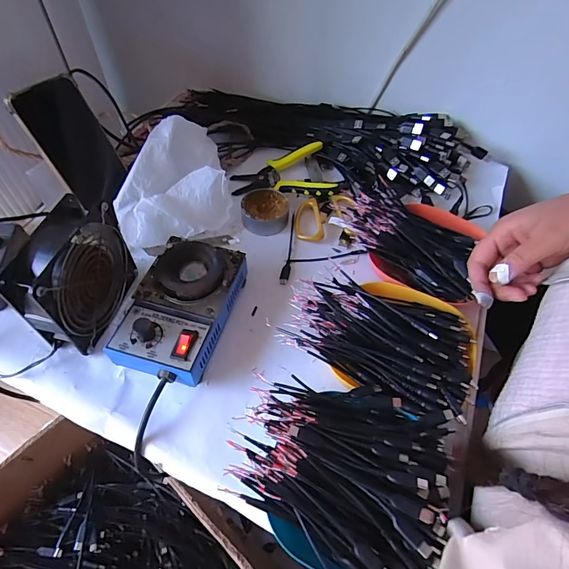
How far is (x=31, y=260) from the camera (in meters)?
0.341

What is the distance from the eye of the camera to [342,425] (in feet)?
1.068

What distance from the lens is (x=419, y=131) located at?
1.935ft

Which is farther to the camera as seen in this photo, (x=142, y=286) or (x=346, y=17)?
(x=346, y=17)

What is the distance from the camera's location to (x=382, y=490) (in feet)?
0.952

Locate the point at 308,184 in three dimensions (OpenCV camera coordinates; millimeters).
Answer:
(34, -141, 542)

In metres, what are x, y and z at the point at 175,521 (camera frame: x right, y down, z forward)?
(-0.139, 0.301, 0.489)

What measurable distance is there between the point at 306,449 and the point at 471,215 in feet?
1.350

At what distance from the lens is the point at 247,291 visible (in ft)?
1.501

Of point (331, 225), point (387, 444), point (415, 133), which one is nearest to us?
point (387, 444)

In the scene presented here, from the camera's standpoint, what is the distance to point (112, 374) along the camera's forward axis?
0.392 metres

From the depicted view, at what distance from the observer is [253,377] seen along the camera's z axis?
1.292 ft

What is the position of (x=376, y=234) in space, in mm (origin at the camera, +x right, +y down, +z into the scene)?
(108, -59, 451)

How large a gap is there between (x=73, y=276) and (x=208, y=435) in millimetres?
191

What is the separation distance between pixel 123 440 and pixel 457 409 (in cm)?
30.1

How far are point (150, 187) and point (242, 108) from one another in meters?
0.251

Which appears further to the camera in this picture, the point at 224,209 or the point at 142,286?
the point at 224,209

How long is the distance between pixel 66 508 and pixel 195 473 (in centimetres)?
26.9

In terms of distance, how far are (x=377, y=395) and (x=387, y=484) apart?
0.076 m

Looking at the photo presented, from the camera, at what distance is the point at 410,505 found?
281mm

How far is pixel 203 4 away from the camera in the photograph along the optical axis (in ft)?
2.415

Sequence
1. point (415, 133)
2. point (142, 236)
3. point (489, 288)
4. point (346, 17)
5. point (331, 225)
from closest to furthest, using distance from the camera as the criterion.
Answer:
point (489, 288)
point (142, 236)
point (331, 225)
point (415, 133)
point (346, 17)

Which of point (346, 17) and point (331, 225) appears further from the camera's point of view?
point (346, 17)
